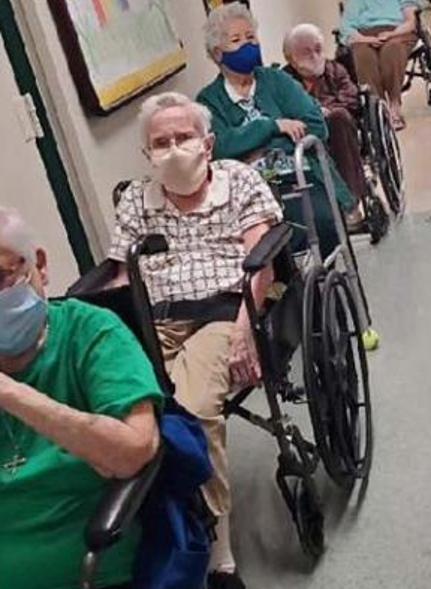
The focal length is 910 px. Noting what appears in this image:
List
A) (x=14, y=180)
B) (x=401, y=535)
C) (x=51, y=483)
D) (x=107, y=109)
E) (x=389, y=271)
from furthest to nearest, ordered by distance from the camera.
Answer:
(x=389, y=271)
(x=107, y=109)
(x=14, y=180)
(x=401, y=535)
(x=51, y=483)

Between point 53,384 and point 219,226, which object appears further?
point 219,226

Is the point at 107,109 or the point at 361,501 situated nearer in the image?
the point at 361,501

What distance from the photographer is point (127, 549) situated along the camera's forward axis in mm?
1321

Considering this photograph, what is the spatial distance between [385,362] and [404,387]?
0.66 feet

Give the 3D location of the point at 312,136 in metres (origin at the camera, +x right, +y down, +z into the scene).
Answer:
(0.28, -0.46, 2.69)

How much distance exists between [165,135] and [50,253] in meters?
0.65

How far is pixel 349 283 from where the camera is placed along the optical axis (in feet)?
8.88

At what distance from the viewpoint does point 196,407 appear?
75.1 inches

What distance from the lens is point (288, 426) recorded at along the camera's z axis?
6.65 feet

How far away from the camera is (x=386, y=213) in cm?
419

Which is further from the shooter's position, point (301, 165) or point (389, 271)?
point (389, 271)

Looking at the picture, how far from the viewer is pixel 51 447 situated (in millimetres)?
1326

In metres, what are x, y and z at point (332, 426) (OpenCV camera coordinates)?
(0.27, 0.31, 2.09)

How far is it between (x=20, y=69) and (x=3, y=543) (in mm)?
1774

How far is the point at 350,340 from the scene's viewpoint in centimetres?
232

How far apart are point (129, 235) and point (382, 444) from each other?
86 centimetres

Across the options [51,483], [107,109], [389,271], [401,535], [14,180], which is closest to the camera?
[51,483]

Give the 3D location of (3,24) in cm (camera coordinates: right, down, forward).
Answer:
(-61, -78, 269)

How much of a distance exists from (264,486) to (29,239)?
4.09ft

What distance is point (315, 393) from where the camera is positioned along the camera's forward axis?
1.96 meters

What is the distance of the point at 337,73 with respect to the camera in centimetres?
411

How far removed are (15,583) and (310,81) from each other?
10.0 feet
